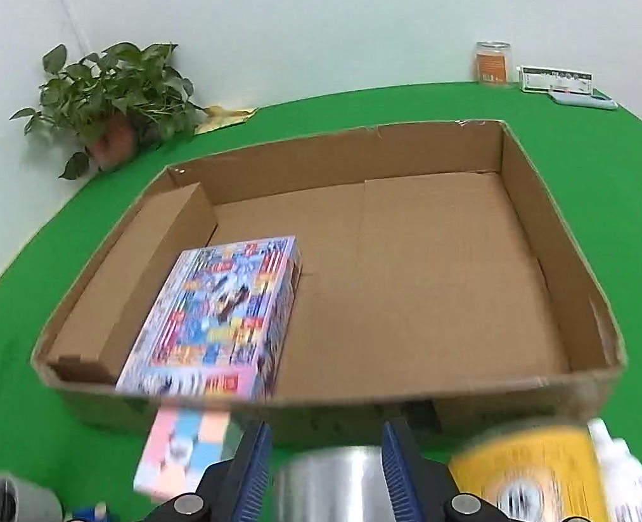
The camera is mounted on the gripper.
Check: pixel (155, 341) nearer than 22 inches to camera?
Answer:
Yes
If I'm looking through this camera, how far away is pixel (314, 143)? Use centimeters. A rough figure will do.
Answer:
Roughly 50 centimeters.
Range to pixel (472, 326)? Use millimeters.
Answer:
It's about 320 millimeters away.
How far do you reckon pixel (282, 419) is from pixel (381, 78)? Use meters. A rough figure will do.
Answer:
Straight line: 0.93 meters.
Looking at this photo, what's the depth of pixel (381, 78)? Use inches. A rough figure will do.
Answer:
I'd say 37 inches.
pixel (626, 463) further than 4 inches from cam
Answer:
Yes
